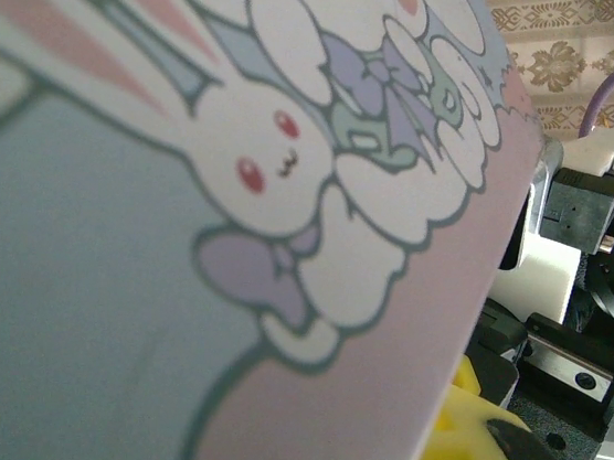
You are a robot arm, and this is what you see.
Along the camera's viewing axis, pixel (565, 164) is 5 inches out.
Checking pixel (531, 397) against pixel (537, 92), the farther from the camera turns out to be pixel (537, 92).
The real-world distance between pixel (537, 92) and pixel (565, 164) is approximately 23 inches.
